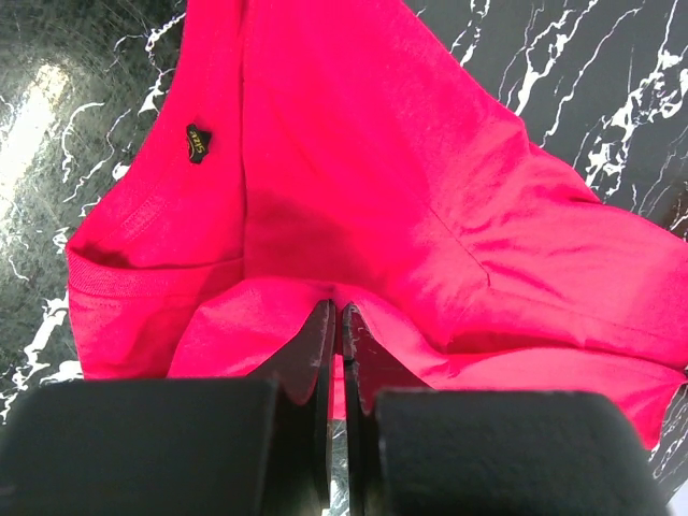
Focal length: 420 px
At what distance from the camera does the point at [225, 221] appear? I need it in cm. Round it. Just the number.

22

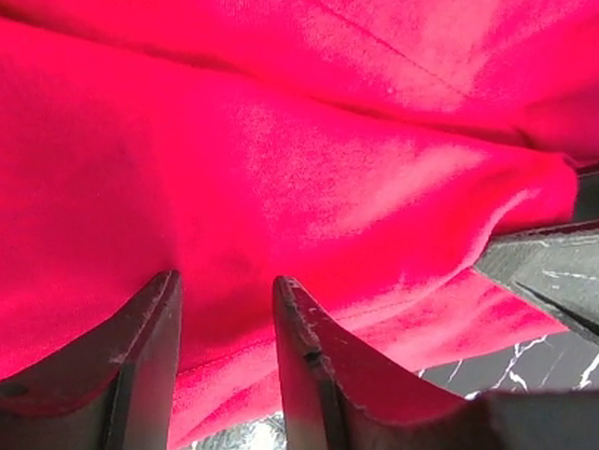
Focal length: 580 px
At what distance from the camera does the point at [124, 368] appear? I need it in cm. Round it. Just the number.

8

